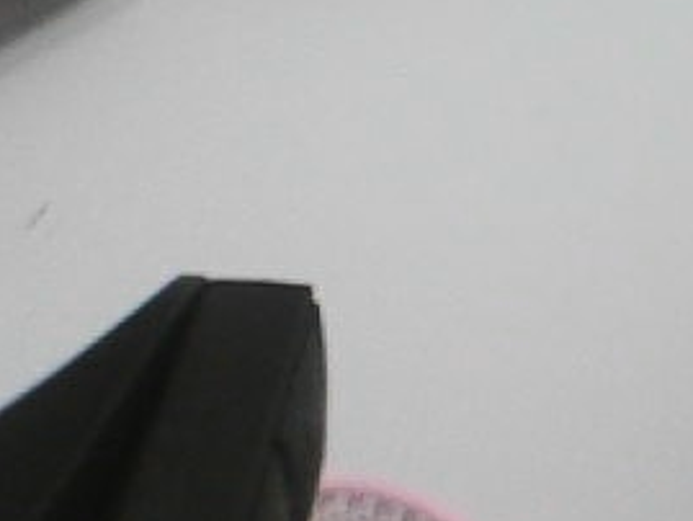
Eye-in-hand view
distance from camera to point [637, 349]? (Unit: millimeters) Somewhere near 397 mm.
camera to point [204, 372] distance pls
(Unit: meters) 0.104 m.
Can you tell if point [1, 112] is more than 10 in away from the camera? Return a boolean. True
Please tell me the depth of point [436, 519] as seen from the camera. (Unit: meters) Roughly 0.271 m.
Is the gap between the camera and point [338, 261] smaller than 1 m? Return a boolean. True
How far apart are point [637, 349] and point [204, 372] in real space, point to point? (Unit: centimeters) Just about 31.1 cm.
